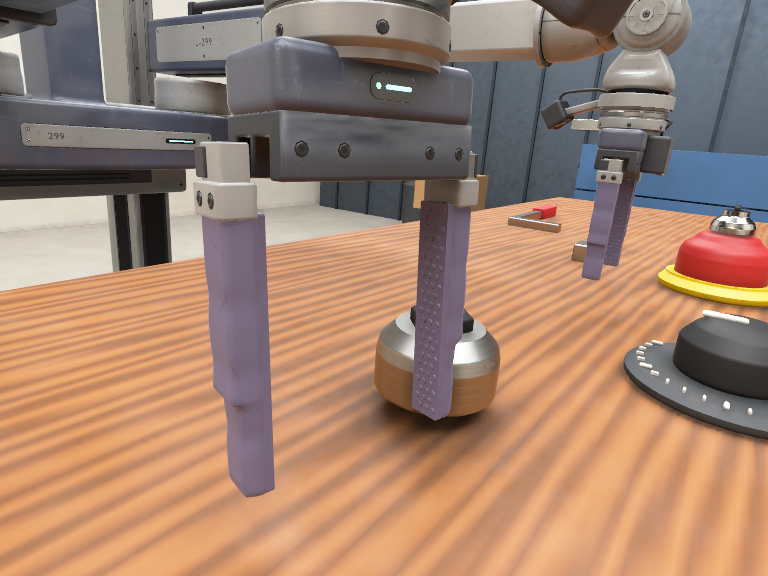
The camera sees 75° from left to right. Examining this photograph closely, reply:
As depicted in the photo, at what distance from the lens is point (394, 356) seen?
0.845 feet

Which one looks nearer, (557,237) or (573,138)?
(557,237)

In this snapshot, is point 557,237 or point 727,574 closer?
point 727,574

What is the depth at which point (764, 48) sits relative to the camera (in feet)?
12.420

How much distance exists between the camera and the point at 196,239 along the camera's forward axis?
4.236 meters

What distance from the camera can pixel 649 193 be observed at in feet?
11.642

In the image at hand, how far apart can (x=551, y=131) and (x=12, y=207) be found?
4755 mm

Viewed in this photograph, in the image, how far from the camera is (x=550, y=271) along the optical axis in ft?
2.057

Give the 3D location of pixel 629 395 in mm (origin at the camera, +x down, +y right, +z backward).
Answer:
(69, 157, -318)

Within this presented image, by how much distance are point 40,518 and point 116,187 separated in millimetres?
901

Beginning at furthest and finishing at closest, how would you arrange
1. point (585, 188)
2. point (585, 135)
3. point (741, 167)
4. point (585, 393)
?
point (585, 135) → point (585, 188) → point (741, 167) → point (585, 393)

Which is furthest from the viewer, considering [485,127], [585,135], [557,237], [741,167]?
[485,127]

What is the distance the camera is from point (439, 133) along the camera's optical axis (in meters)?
0.178

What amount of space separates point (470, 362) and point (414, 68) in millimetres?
144

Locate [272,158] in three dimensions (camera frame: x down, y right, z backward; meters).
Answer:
(-0.038, -0.033, -0.146)

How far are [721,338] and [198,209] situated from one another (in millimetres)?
312

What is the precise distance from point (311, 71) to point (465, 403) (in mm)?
176

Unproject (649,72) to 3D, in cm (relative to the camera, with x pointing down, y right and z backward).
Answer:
(-20.3, 25.0, -46.9)

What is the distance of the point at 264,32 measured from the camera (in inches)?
6.24

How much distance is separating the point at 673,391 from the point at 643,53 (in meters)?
0.337

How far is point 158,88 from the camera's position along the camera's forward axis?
856 millimetres

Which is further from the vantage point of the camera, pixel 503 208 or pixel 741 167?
pixel 741 167

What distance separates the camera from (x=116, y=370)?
30.0 centimetres
